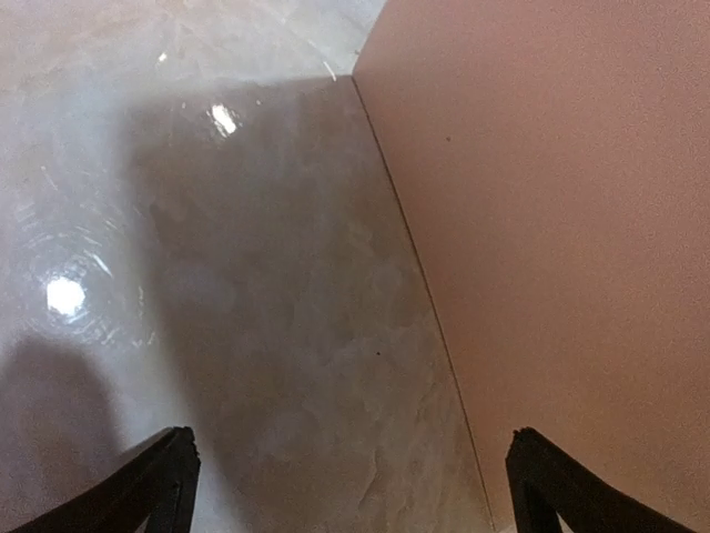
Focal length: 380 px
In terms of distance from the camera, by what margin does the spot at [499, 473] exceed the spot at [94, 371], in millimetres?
Roughly 92 mm farther from the camera.

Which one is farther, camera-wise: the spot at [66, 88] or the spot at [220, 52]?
Probably the spot at [220, 52].

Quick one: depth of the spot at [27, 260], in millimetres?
77 mm or so.

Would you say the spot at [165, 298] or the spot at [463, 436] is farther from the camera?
That would be the spot at [463, 436].

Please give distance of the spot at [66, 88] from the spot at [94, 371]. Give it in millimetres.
About 90 mm apart.

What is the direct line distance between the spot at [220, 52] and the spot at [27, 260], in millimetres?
roughly 111 mm

